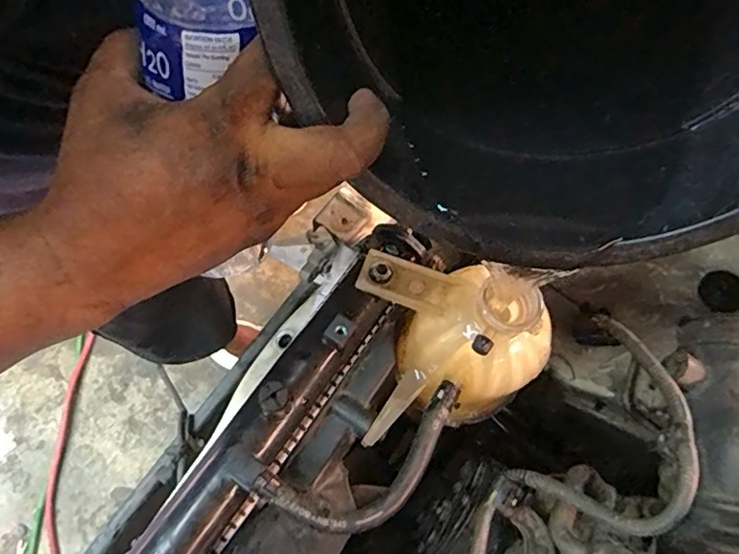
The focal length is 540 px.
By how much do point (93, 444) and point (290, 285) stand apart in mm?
554

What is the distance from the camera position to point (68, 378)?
1.222m

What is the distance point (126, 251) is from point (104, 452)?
3.574ft

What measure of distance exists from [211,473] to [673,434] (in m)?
0.298

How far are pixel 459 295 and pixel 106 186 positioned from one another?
24.1 centimetres

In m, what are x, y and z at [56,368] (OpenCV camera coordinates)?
(-0.703, 0.205, 1.228)

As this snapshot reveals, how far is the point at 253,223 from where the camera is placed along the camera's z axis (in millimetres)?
282

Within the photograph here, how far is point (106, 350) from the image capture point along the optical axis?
1254 millimetres

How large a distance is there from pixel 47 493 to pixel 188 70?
117.8 cm

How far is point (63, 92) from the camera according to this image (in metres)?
0.321

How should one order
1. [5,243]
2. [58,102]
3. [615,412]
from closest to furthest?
[5,243] → [58,102] → [615,412]

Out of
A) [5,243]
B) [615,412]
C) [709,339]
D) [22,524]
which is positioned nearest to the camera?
[5,243]

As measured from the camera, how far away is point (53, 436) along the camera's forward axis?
46.28 inches

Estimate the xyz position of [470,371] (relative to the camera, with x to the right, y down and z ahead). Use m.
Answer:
(0.072, 0.067, 0.388)

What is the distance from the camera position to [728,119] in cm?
30.5

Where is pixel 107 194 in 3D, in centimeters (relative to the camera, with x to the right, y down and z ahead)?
(-11.9, -3.8, 24.9)

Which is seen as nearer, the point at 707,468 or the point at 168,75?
the point at 168,75

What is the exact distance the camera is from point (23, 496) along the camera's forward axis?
1.126 metres

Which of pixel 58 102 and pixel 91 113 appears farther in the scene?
pixel 58 102

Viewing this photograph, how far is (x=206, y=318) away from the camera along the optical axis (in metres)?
0.756

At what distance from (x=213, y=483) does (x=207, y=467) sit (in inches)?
0.45

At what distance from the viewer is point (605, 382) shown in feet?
2.128

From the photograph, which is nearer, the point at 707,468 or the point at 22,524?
the point at 707,468
